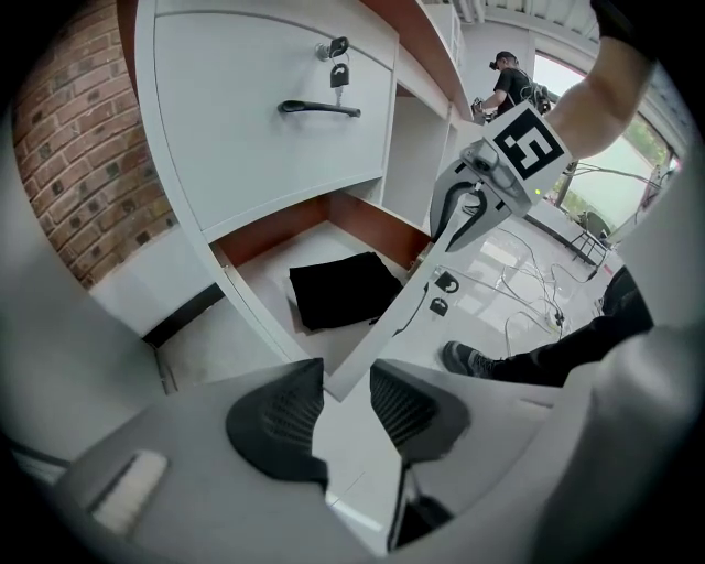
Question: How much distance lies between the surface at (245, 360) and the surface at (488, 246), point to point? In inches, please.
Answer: 59.4

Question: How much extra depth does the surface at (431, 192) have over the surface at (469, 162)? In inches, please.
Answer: 20.5

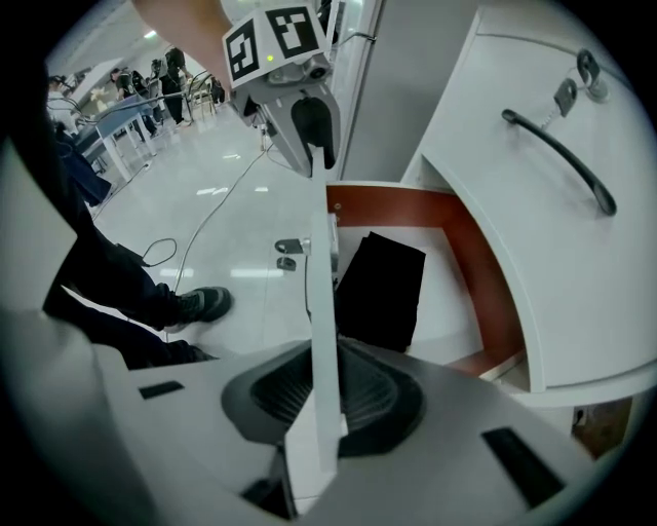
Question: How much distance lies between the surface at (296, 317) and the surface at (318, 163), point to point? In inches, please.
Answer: 17.6

